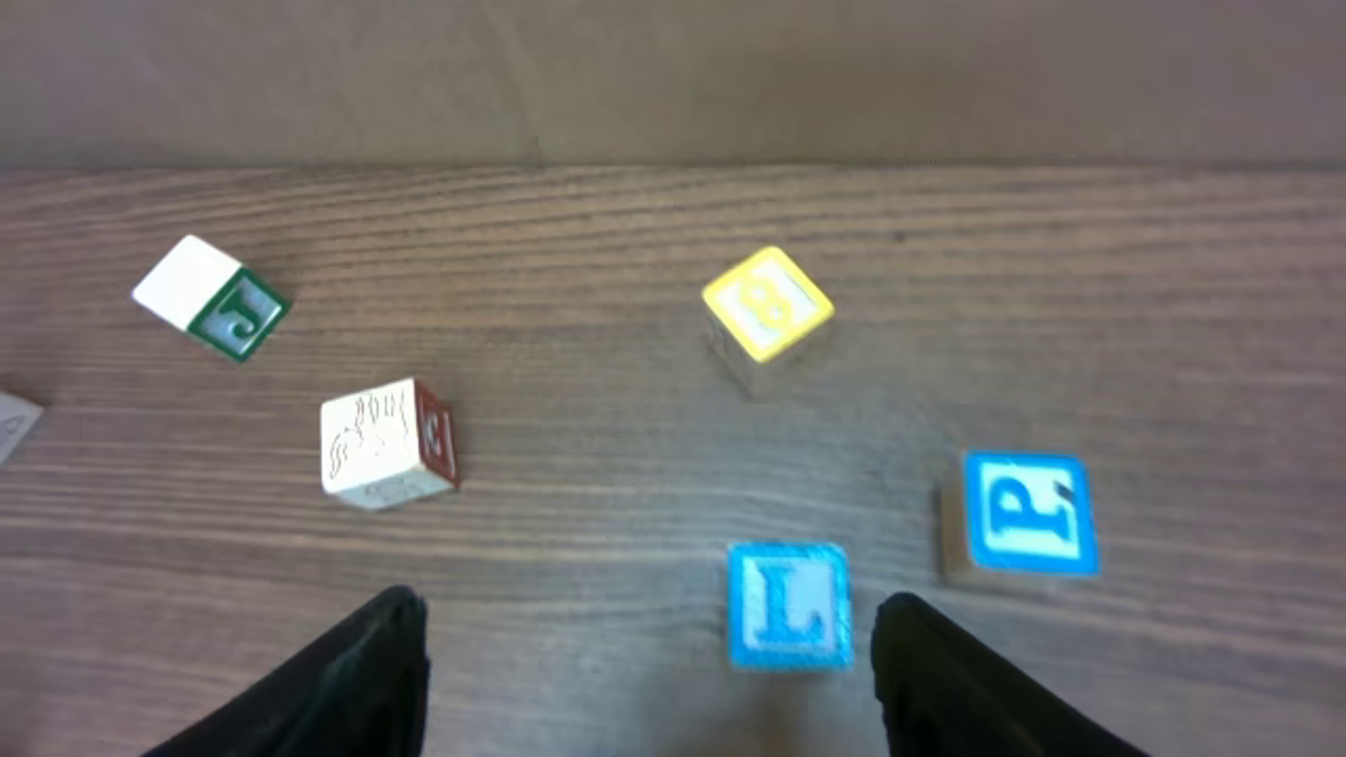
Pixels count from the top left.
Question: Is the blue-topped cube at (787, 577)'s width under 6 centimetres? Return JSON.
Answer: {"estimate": true}

